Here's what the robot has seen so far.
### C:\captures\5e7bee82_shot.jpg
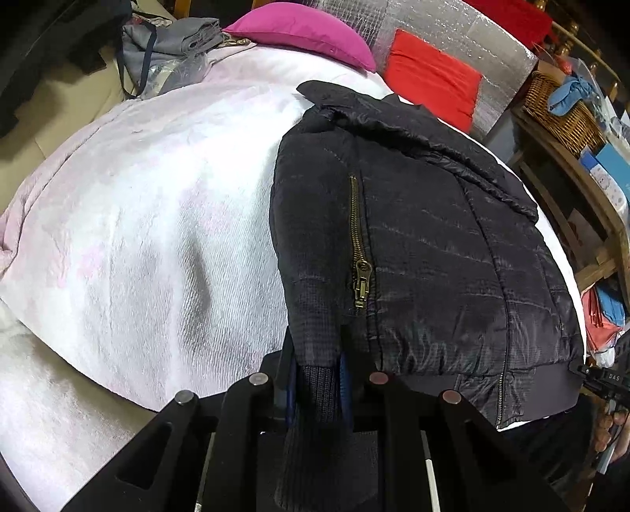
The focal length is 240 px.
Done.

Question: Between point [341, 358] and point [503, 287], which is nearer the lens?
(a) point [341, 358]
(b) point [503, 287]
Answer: (a) point [341, 358]

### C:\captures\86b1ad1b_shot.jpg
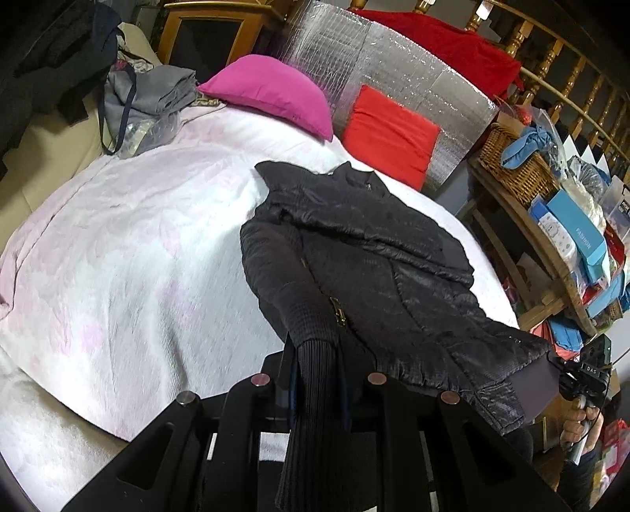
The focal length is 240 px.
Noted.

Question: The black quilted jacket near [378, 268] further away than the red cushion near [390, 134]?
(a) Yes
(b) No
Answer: (b) No

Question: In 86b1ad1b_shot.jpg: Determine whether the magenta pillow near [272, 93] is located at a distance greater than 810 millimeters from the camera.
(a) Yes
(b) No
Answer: (b) No

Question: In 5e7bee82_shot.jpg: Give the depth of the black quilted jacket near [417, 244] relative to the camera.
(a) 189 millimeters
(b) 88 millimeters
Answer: (a) 189 millimeters

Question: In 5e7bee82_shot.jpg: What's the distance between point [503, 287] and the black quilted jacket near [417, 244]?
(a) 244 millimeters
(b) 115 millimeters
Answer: (b) 115 millimeters

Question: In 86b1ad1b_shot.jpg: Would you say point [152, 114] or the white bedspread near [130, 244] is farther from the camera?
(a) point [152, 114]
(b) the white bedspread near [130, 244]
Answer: (a) point [152, 114]

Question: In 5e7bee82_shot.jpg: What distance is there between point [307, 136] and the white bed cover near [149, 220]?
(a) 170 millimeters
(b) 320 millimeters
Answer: (a) 170 millimeters

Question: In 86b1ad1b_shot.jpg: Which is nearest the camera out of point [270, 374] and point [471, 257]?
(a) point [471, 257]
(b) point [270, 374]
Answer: (b) point [270, 374]

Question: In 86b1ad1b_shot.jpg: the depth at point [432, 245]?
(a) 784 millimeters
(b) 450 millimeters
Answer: (b) 450 millimeters

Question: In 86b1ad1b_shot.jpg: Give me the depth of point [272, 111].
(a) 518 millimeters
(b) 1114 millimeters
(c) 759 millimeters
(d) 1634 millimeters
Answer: (a) 518 millimeters

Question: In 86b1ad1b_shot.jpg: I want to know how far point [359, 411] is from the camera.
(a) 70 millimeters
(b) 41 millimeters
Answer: (a) 70 millimeters

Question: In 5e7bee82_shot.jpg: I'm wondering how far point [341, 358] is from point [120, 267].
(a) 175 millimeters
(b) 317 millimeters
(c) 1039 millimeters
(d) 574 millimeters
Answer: (a) 175 millimeters

